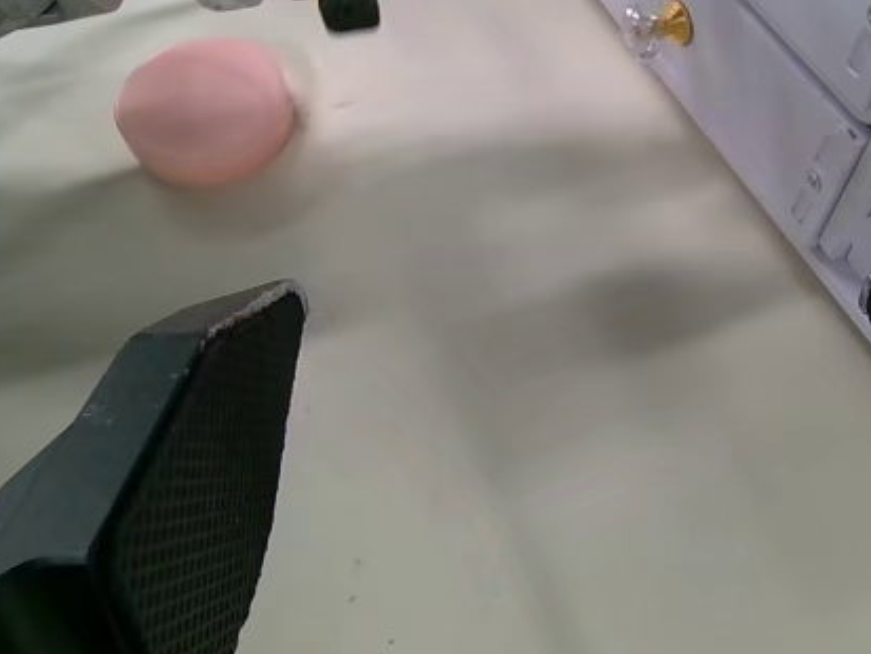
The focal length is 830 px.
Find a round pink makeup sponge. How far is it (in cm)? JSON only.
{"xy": [205, 114], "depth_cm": 25.9}
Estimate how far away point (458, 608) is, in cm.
18.5
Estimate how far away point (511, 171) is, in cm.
25.9
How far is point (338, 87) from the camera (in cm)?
28.0
